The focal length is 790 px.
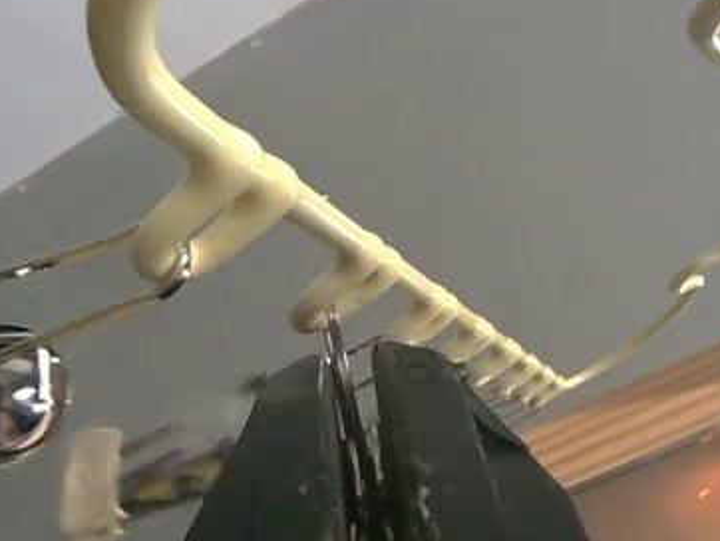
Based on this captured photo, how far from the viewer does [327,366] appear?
0.10m

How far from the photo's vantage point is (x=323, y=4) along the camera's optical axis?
0.94 metres

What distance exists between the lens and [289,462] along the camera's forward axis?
74 millimetres

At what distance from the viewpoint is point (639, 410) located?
0.47 meters

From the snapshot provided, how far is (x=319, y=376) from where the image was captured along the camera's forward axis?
9.2cm

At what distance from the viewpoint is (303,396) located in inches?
3.44

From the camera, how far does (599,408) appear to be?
1.560 feet

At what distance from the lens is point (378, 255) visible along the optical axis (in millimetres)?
138

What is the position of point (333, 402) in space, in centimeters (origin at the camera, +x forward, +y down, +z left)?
(9.1, 1.5, 0.3)

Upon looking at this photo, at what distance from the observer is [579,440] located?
47.3 centimetres

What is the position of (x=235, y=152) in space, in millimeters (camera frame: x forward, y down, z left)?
(91, -13, 14)
